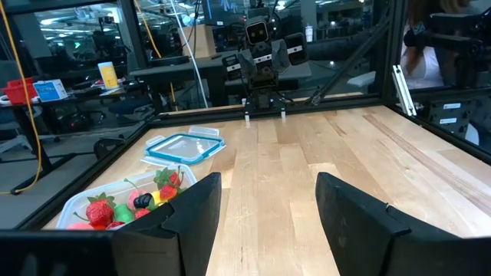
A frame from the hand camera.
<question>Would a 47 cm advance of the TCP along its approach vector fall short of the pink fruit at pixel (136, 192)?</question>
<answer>no</answer>
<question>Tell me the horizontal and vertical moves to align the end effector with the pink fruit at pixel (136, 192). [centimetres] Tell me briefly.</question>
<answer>Shift it 17 cm left and 14 cm down.</answer>
